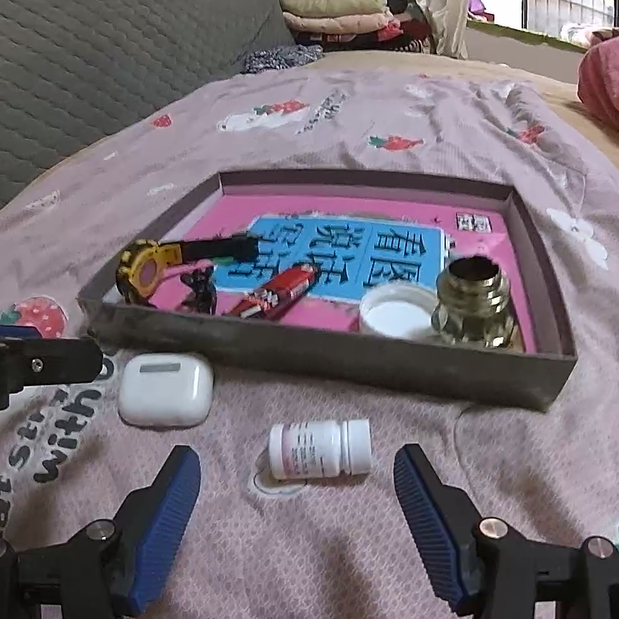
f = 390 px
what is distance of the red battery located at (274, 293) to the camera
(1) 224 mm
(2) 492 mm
(1)
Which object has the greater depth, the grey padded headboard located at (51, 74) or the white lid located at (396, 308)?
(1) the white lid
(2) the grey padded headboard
(2)
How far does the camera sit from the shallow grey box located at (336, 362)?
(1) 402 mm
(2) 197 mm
(2)
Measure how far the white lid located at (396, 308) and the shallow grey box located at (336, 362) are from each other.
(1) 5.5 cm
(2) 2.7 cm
(1)
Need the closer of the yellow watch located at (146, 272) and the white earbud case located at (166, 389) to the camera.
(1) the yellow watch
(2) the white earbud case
(2)
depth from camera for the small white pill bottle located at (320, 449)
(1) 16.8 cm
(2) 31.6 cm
(1)
